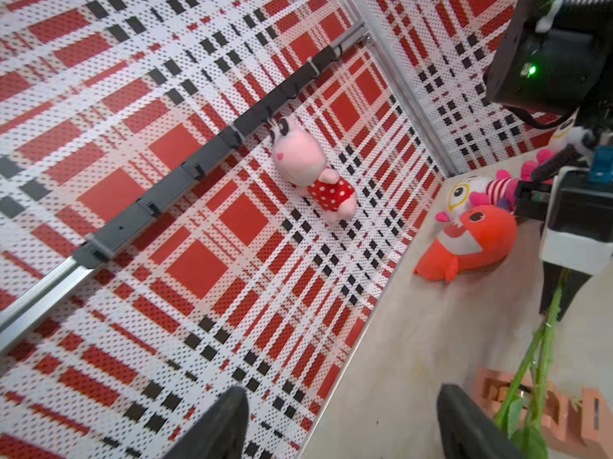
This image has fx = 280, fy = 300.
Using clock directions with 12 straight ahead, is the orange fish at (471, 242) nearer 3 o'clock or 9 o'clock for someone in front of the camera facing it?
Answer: 9 o'clock
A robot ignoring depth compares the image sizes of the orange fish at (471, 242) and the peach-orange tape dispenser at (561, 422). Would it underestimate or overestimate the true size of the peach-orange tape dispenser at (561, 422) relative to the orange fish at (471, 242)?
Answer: overestimate
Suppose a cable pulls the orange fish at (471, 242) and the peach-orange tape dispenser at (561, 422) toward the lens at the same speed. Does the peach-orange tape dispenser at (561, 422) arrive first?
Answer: yes
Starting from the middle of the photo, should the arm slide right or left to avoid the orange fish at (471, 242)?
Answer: left
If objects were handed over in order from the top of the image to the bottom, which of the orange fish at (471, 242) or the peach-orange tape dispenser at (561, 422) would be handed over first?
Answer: the orange fish
